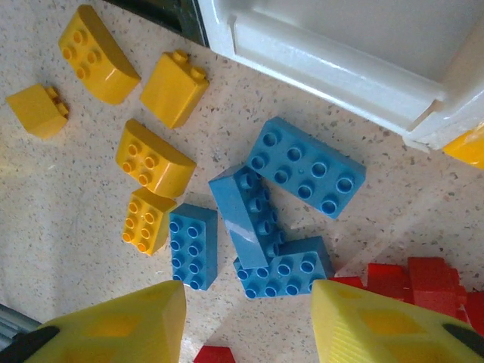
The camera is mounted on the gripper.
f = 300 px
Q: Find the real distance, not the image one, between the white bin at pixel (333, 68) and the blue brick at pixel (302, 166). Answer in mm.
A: 60 mm.
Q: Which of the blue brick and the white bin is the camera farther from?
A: The blue brick.
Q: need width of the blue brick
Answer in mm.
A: 34 mm.
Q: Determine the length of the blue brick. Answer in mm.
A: 63 mm.
